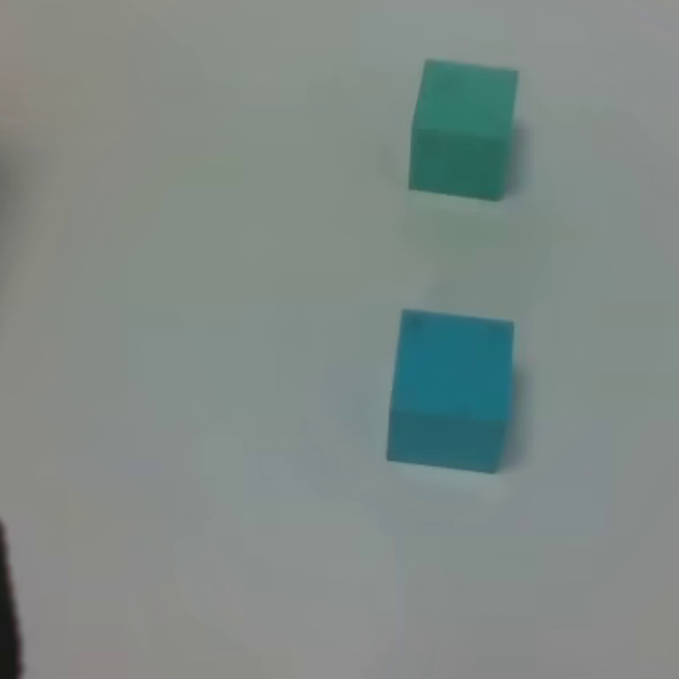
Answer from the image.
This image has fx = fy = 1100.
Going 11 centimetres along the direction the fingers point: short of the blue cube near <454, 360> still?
yep

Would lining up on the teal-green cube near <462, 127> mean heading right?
yep

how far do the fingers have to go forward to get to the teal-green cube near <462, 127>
35.1 centimetres

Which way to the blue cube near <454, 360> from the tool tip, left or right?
right

